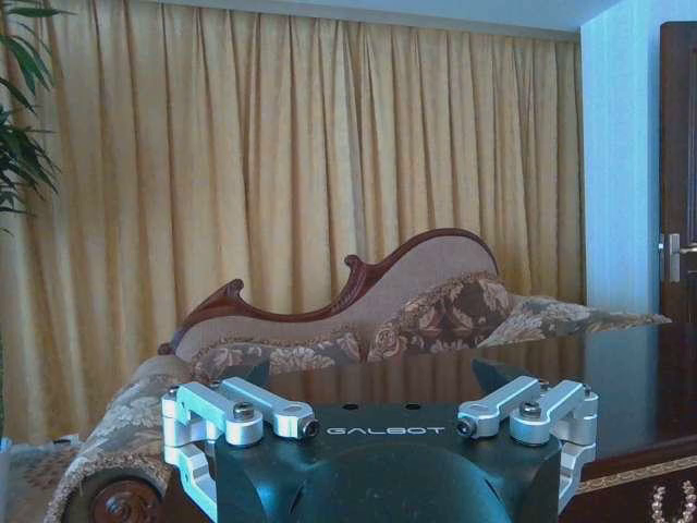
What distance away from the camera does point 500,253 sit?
9.769 ft

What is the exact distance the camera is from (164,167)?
2332 mm

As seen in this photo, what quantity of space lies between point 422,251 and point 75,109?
192.2 cm

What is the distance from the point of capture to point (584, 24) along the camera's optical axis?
256.7 centimetres

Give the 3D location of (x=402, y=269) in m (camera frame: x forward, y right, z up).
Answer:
(2.153, 0.260, -0.012)

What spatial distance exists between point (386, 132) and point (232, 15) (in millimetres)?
1092

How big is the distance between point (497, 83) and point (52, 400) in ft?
10.789

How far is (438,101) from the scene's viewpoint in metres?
2.795

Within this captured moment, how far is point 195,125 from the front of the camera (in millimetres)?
2372

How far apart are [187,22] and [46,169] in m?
1.077

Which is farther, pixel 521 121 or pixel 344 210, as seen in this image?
pixel 521 121

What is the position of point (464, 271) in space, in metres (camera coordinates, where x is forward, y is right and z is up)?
(2.168, 0.575, -0.023)

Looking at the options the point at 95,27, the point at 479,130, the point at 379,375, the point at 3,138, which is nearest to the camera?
the point at 379,375

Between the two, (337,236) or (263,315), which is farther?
(337,236)

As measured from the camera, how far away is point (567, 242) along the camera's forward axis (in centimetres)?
313.0

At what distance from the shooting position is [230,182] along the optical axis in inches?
95.20

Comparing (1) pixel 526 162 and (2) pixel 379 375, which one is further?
(1) pixel 526 162

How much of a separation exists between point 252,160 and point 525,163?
1883mm

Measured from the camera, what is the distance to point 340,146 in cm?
257.6

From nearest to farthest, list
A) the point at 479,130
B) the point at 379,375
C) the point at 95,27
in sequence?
1. the point at 379,375
2. the point at 95,27
3. the point at 479,130

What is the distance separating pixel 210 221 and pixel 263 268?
1.302 ft

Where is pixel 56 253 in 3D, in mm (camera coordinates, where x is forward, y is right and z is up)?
(2193, -1516, 72)

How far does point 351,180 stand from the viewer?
8.476ft
